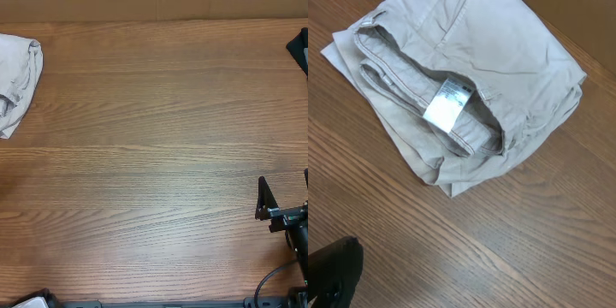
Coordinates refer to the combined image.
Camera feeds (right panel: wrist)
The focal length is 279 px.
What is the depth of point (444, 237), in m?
0.34
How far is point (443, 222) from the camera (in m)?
0.34
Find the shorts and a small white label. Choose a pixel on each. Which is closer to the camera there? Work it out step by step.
Shorts: pixel (495, 61), depth ≈ 37.0 cm
Small white label: pixel (447, 104), depth ≈ 33.4 cm
Comparison: 33.4 < 37.0
Answer: small white label
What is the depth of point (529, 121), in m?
0.35
